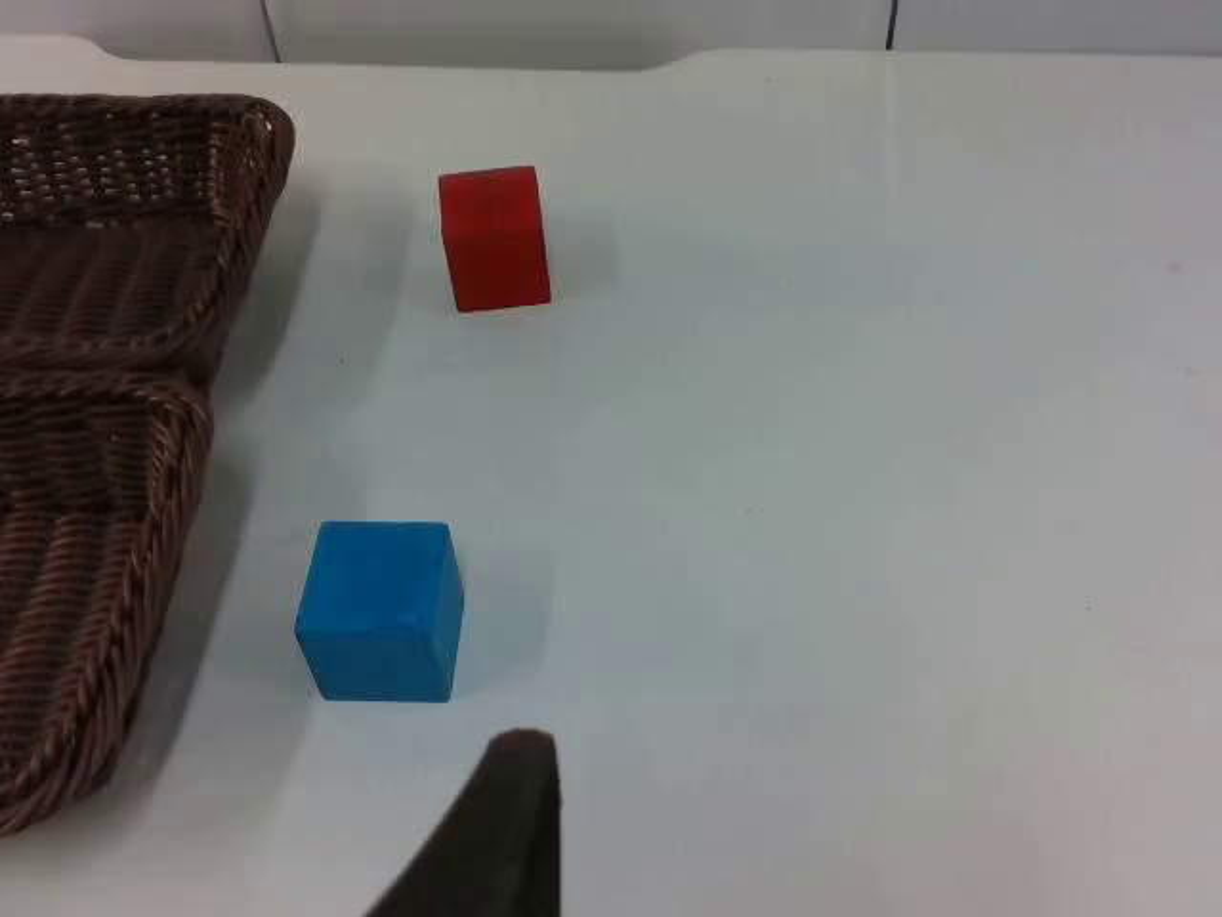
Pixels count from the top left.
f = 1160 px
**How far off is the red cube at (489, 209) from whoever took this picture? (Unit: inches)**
Approx. 22.0 inches.

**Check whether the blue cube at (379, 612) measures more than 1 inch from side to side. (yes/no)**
Yes.

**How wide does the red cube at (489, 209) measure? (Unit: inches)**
Approx. 1.9 inches.

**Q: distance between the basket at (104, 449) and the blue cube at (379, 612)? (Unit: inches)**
Approx. 6.0 inches.

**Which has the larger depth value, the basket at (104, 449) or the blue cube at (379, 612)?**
The basket.

